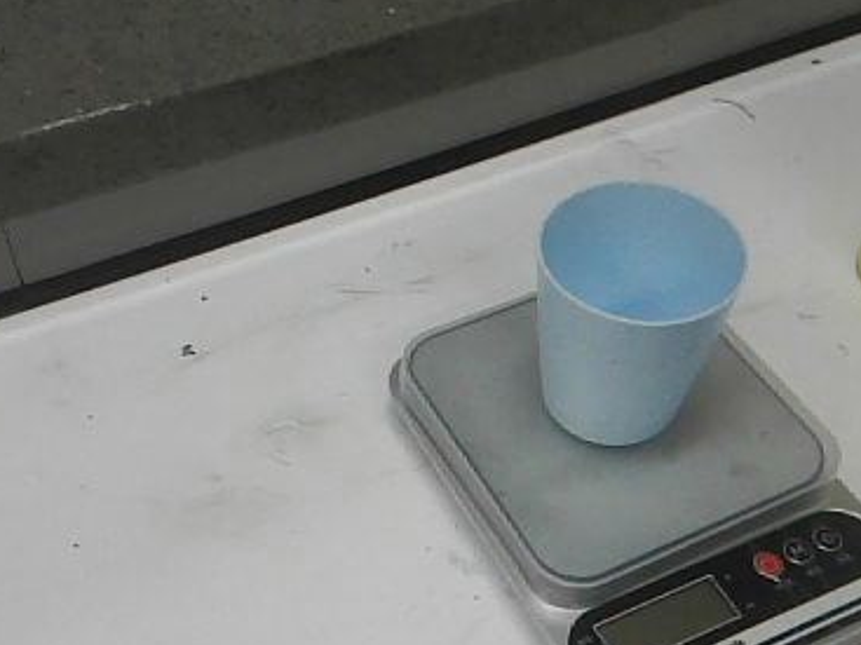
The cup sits 44.3cm from the camera.
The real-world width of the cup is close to 6.6cm.
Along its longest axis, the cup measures 9.7cm.
